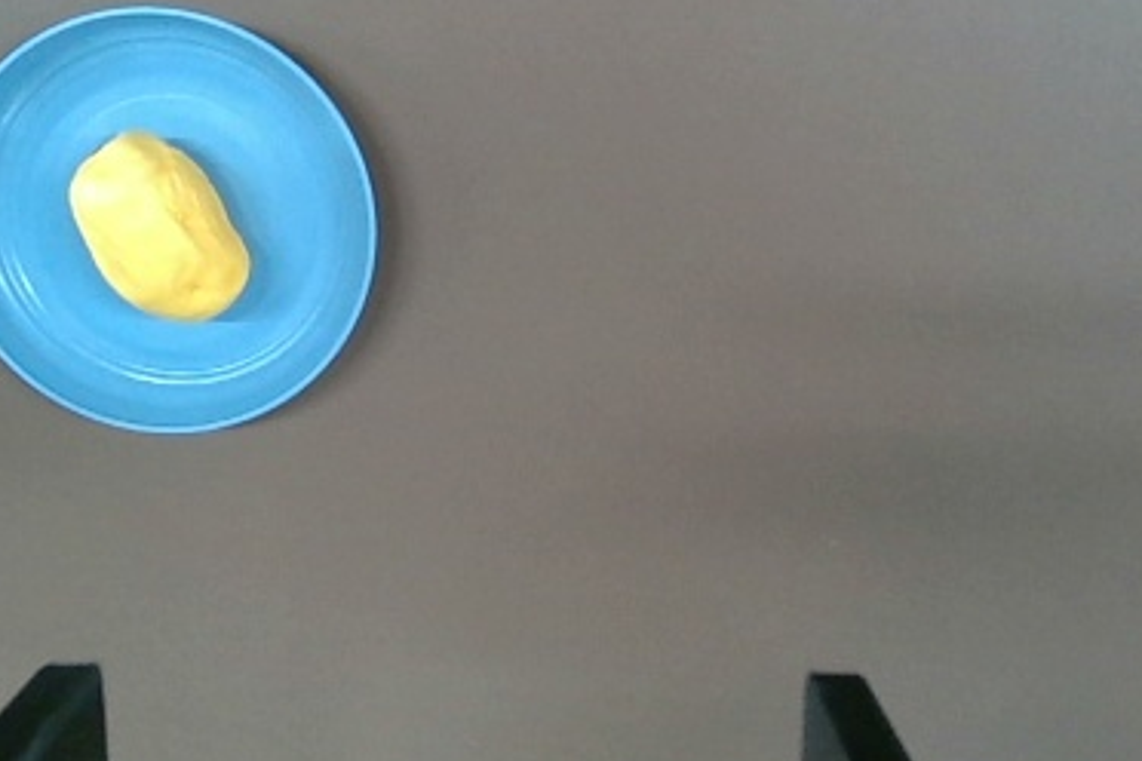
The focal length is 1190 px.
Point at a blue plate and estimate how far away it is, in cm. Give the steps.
Pixel: (179, 75)
Edge pixels: (159, 10), (159, 431)
Size in the image = 431 − 10 = 421 px
Real size ≈ 19.7 cm
Depth = focal length × real size ÷ size in the image = 1190 × 19.7 ÷ 421 = 55.7 cm
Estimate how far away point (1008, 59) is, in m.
0.559
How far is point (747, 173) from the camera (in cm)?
56.7
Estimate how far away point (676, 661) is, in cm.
61.6
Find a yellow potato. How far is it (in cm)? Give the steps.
Pixel: (151, 216)
Edge pixels: (105, 147), (213, 318)
Size in the image = √((213 − 105)² + (318 − 147)²) = 202 px
Real size ≈ 8.9 cm
Depth = focal length × real size ÷ size in the image = 1190 × 8.9 ÷ 202 = 52.4 cm
